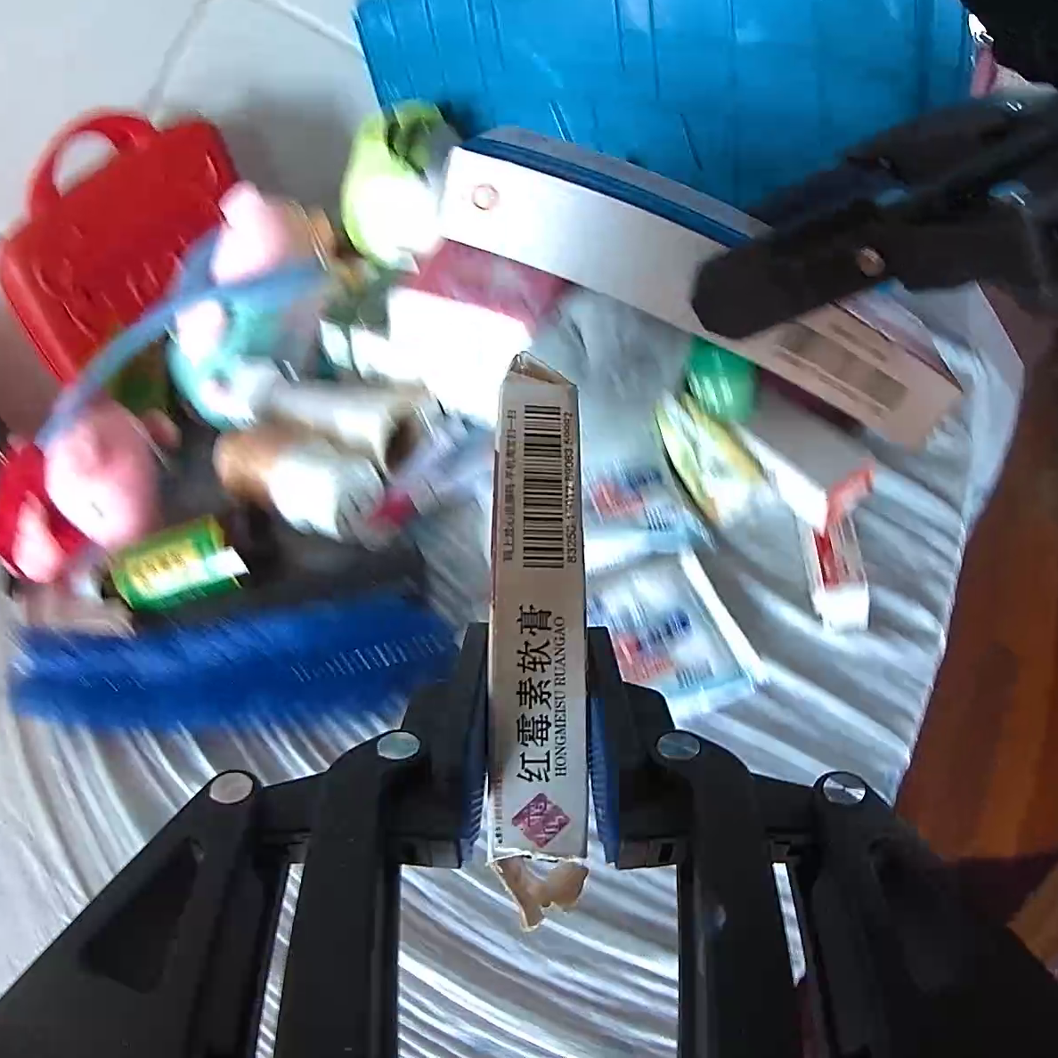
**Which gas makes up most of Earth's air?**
Nitrogen makes up most of Earth's air.

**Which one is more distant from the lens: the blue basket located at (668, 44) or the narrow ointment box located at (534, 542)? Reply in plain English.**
The blue basket sits farther back.

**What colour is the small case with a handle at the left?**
The small case is red.

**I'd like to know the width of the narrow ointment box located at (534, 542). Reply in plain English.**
It measures about 2.0 cm.

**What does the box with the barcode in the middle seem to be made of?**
It seems to be made of thin cardboard.

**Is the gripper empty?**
No, the gripper is holding a narrow box.

